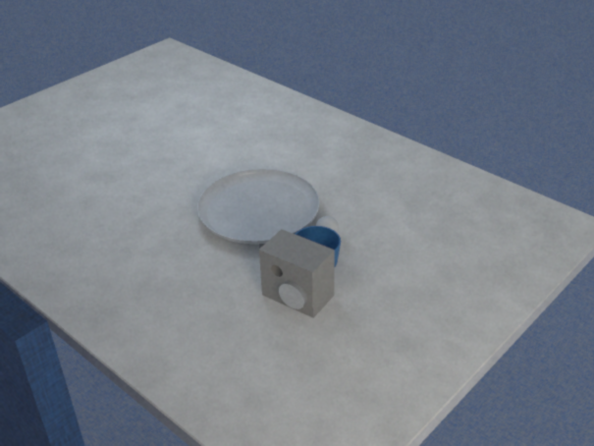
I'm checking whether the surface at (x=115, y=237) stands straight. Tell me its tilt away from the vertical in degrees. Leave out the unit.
90
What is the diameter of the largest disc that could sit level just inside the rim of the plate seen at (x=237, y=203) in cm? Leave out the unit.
21.2
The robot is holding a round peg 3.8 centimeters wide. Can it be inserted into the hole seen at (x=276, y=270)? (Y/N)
N
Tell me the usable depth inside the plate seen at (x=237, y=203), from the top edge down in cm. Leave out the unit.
1.6
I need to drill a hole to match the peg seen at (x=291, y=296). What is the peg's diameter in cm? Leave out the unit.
4.6
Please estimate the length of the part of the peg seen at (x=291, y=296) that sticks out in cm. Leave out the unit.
0.9
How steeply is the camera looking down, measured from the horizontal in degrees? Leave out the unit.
38
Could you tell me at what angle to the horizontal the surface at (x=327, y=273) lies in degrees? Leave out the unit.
90
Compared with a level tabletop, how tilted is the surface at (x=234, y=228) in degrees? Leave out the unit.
0
